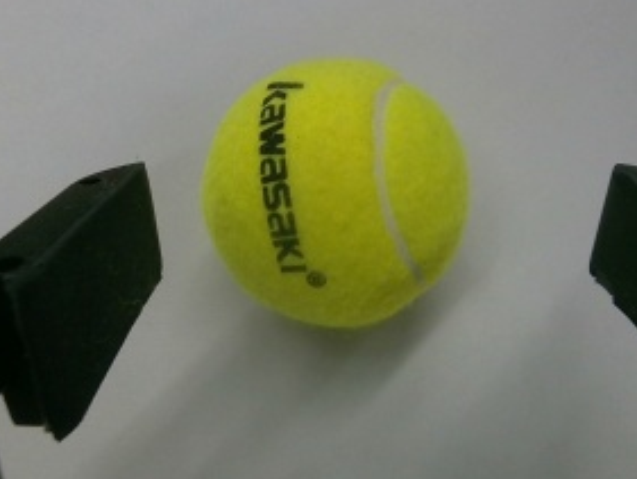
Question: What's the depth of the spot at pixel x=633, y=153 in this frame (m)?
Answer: 0.17

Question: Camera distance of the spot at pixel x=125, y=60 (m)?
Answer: 0.19

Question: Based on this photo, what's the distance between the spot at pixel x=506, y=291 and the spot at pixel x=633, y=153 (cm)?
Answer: 7

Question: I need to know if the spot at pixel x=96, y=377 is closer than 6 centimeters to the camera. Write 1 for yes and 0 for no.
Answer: 0

